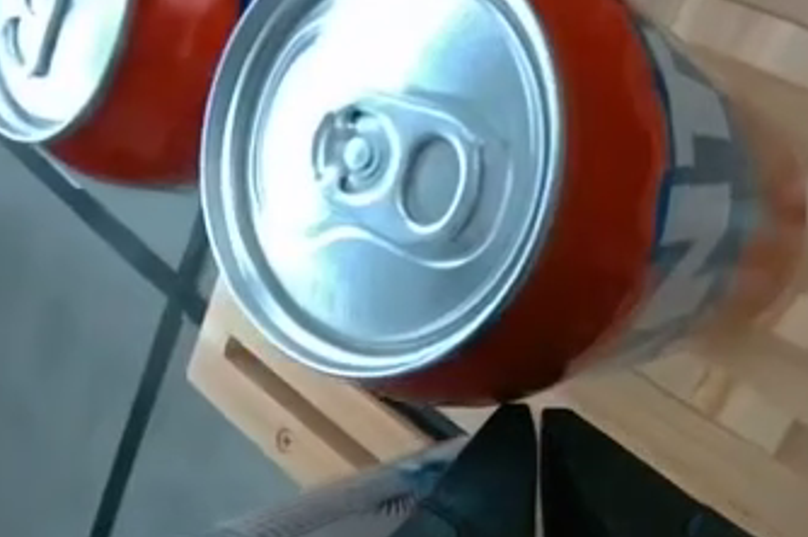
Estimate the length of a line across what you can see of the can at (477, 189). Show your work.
True size ≈ 5.6 cm
Edges: (317, 366), (636, 16)
Size in the image = √((636 - 317)² + (366 - 16)²) = 474 px
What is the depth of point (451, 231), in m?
0.086
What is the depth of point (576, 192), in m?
0.082
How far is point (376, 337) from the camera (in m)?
0.092
